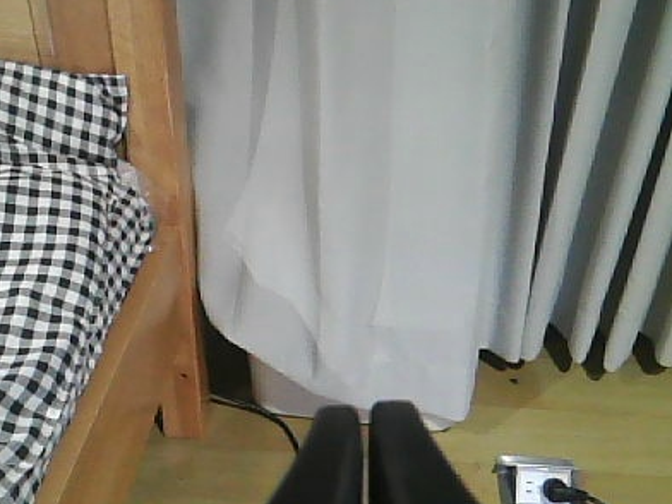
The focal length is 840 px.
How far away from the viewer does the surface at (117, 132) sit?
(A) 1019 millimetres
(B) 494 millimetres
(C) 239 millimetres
(A)
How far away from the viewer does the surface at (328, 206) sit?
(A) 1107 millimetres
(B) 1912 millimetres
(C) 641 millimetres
(A)
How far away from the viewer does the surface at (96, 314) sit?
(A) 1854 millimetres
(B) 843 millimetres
(B)
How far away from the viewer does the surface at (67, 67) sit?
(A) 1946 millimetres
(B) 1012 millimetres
(B)
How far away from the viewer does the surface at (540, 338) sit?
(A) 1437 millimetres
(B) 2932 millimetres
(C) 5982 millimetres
(A)
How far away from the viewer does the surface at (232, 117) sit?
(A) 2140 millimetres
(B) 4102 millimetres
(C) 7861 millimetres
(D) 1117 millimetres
(D)
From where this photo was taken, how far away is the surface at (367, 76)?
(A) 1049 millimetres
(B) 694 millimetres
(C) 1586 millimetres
(A)
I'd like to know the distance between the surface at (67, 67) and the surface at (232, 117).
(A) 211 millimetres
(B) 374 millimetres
(A)
